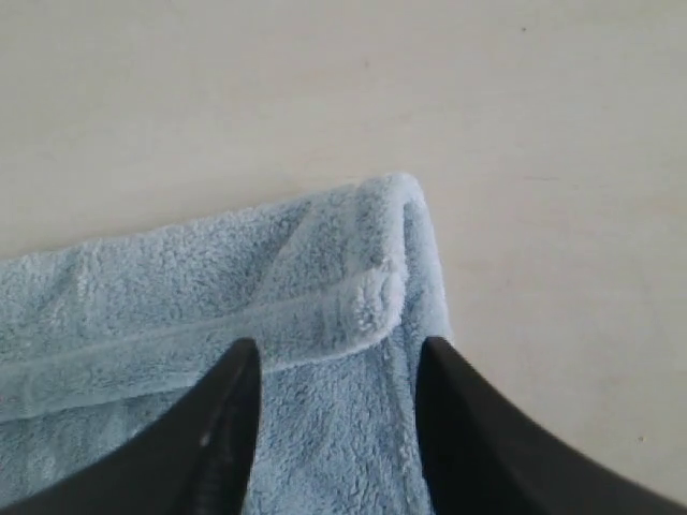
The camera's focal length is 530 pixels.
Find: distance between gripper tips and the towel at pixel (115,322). It's 4.5 in.
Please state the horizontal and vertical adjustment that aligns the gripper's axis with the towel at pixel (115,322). Move 3.3 in left and 1.1 in down.
